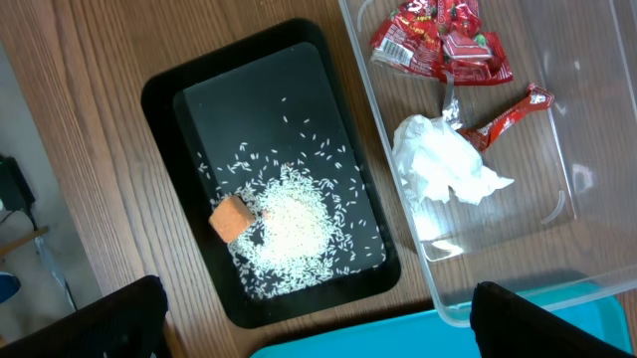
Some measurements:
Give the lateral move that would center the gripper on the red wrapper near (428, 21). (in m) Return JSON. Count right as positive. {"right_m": 0.099}
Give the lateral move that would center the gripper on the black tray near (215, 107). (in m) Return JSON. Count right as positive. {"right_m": -0.109}
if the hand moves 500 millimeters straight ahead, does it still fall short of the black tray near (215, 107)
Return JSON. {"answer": false}
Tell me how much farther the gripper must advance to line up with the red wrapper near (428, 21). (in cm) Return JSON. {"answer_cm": 25.7}
